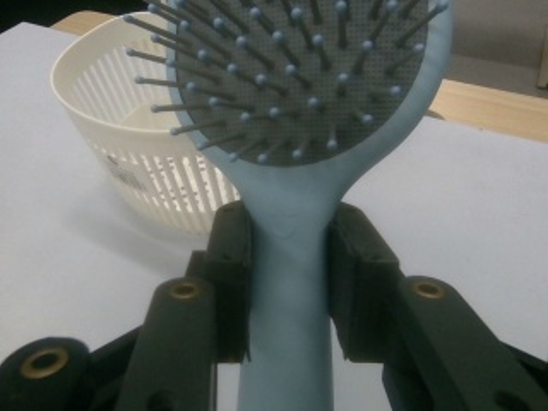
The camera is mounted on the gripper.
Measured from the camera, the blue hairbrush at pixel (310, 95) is 82 millimeters away.
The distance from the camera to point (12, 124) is 365 millimeters.
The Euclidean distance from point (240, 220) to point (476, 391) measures 59 millimeters.
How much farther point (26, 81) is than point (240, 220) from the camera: 321 millimeters.
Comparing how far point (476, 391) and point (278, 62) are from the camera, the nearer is point (476, 391).
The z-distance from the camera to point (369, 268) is 74 millimeters.
